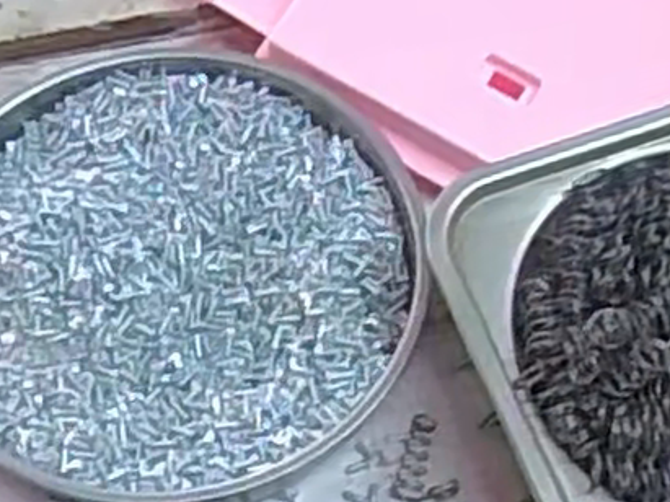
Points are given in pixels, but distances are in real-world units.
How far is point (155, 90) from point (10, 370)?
9.4cm

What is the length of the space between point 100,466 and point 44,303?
0.155 feet

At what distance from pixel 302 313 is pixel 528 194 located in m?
0.066

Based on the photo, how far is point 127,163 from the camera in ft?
1.075

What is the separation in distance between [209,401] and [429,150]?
10.0 centimetres

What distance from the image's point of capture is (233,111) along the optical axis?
338 mm

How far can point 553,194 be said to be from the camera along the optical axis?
0.292m

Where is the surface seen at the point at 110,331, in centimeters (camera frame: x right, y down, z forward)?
(-5.9, 2.1, 30.3)

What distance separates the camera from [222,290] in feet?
1.035

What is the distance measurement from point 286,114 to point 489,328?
0.097 metres

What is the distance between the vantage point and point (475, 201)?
28.9cm

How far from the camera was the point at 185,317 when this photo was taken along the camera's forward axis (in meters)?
0.311

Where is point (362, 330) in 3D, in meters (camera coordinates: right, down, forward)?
(0.007, 0.021, 0.305)

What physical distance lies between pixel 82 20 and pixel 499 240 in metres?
0.160

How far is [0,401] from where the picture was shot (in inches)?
11.45

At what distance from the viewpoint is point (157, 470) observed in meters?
0.286

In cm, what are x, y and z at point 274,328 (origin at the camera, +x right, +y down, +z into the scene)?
(-1.6, 2.1, 31.0)

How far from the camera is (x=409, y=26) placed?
0.395 meters
